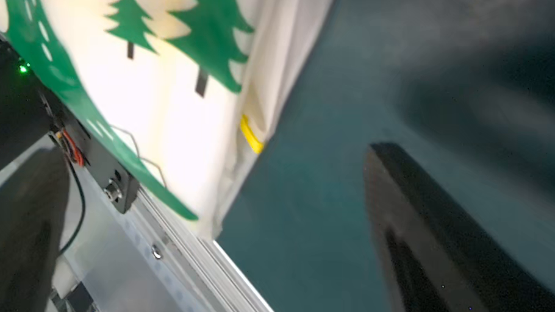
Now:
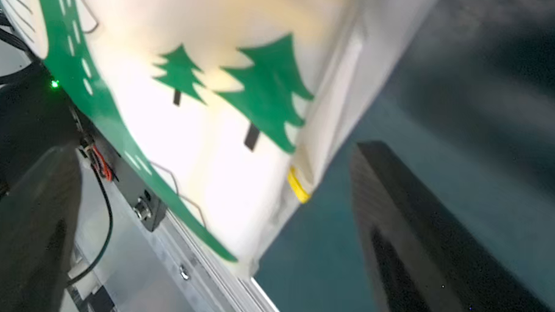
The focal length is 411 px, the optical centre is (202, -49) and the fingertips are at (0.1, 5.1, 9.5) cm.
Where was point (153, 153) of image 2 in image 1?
[111, 113]
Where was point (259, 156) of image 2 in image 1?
[209, 101]
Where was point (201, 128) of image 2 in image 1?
[155, 80]
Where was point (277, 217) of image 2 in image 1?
[235, 172]
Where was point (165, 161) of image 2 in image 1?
[123, 121]
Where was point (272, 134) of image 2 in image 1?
[219, 76]
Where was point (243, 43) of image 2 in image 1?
out of view
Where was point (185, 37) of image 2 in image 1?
out of view
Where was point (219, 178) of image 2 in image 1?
[175, 132]
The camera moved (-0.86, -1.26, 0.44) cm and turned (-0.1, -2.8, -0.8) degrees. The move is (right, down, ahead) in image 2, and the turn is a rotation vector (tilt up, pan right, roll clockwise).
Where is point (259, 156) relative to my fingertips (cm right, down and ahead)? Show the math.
Match in image 1: (209, 101)
Lens distortion: small
With the camera's turn undone = (209, 101) rotated by (0.1, 2.8, 0.8) degrees = (227, 101)
Shift in y = 101 − 156 = -55 px
Pixels from centre = 101 − (-49) = 150 px
Depth = (focal length × move down − pixels from centre × move ahead) / shift = (411 × (-1.26) − 150 × 0.44) / (-55) = (-517.86 − 66) / (-55) = -583.86 / (-55) = 10.6 cm
Right of the camera ≈ 1.5 cm
Down from the camera ≈ 4.9 cm
Offset = (right, down, depth) − fingertips = (1.5, 4.9, 10.6) − (0.1, 5.1, 9.5) = (1.4, -0.2, 1.1) cm
Would the fingertips close on that exact spot? maybe
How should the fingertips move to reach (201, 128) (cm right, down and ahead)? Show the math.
Match in image 1: (155, 80)
Lens distortion: small
With the camera's turn undone = (155, 80) rotated by (0.1, 2.8, 0.8) degrees = (173, 78)
Shift in y = 78 − 128 = -50 px
Pixels from centre = 78 − (-49) = 127 px
Depth = (focal length × move down − pixels from centre × move ahead) / shift = (411 × (-1.26) − 127 × 0.44) / (-50) = (-517.86 − 55.88) / (-50) = -573.74 / (-50) = 11.5 cm
Right of the camera ≈ 0.0 cm
Down from the camera ≈ 4.6 cm
Offset = (right, down, depth) − fingertips = (0.0, 4.6, 11.5) − (0.1, 5.1, 9.5) = (-0.1, -0.5, 2.0) cm
Would the fingertips close on that exact spot? no
